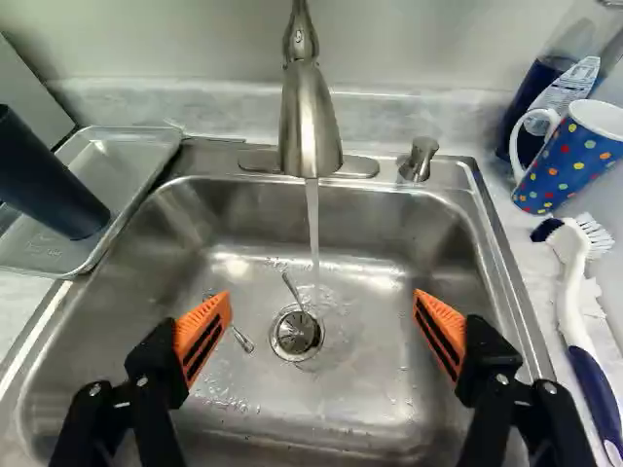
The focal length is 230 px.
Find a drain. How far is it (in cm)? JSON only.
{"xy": [297, 333], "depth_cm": 48.0}
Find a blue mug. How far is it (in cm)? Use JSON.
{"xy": [582, 146], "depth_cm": 26.2}
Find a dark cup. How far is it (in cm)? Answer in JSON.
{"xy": [65, 206], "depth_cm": 30.2}
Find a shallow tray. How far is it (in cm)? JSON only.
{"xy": [118, 162], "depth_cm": 44.5}
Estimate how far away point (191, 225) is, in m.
0.470
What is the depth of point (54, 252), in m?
0.327
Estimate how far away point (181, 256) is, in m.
0.469
